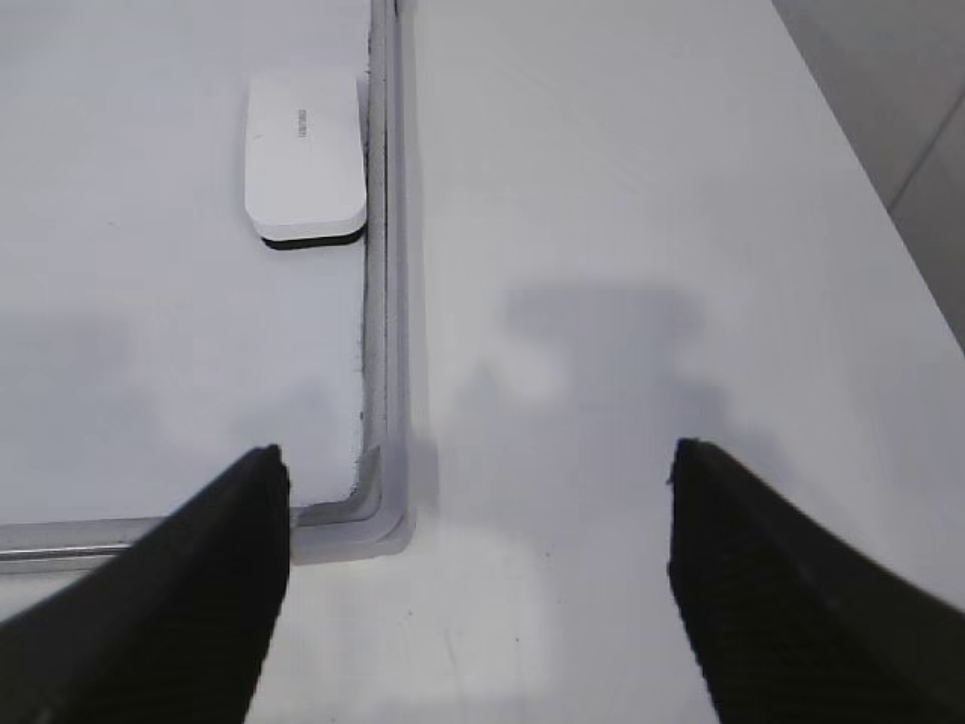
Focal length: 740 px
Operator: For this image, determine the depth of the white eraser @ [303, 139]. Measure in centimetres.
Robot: It's 41.8 centimetres away.
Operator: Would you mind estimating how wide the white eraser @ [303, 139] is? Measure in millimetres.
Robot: Something like 63 millimetres.
